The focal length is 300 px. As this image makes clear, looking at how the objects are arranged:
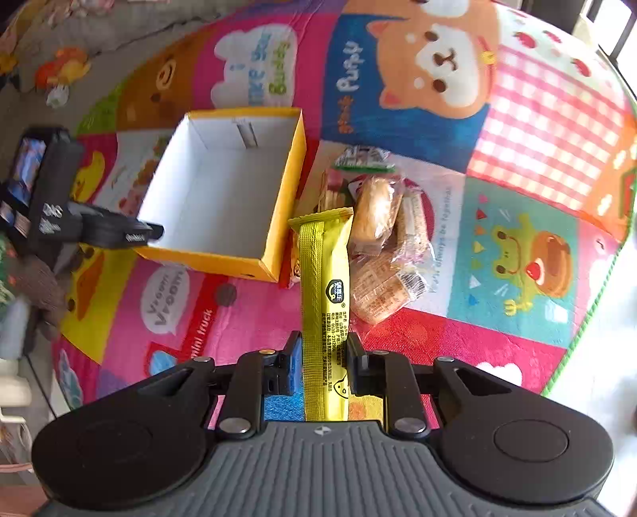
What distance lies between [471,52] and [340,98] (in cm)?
17.0

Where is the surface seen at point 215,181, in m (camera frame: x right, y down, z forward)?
(-0.141, -0.116, 0.362)

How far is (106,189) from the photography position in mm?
410

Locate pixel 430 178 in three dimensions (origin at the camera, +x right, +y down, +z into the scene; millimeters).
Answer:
(137, -115, 347)

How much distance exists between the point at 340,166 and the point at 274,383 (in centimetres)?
27.3

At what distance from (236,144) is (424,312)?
12.48 inches

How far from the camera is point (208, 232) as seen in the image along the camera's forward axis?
34.1 cm

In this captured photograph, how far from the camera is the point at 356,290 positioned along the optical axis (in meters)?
0.281

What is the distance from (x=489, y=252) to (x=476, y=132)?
14.6cm

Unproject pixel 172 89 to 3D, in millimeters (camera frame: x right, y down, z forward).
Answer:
(-227, -274, 350)

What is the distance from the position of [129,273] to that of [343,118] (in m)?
0.345

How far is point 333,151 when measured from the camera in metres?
0.365

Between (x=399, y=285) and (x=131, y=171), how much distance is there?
1.483ft

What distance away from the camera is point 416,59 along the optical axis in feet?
0.854

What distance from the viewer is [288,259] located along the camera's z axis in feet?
1.087

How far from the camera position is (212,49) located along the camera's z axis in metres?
0.314

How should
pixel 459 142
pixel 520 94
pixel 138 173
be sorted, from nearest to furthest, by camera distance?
pixel 520 94 → pixel 459 142 → pixel 138 173

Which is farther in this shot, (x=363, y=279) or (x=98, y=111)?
(x=98, y=111)

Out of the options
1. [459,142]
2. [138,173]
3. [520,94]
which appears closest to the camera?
[520,94]

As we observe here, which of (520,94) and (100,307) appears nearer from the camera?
(520,94)

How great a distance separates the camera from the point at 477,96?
0.262 meters

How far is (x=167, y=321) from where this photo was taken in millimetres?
321

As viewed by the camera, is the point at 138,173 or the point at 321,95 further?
the point at 138,173
